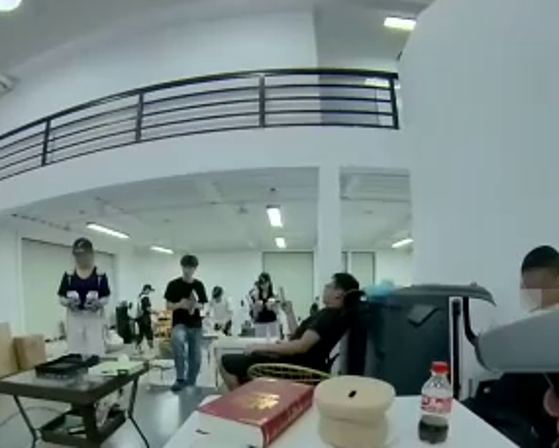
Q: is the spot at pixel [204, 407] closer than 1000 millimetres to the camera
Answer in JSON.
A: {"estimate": true}
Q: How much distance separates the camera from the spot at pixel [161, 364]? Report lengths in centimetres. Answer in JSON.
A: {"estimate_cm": 323.3}
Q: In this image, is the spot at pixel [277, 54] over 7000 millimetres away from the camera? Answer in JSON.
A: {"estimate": false}
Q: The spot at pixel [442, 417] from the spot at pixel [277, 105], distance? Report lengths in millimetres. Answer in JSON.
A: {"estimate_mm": 3574}
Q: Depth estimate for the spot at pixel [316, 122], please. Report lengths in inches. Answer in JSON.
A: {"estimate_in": 138.1}
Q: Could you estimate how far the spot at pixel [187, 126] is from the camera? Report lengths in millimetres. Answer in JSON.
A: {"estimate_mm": 3586}
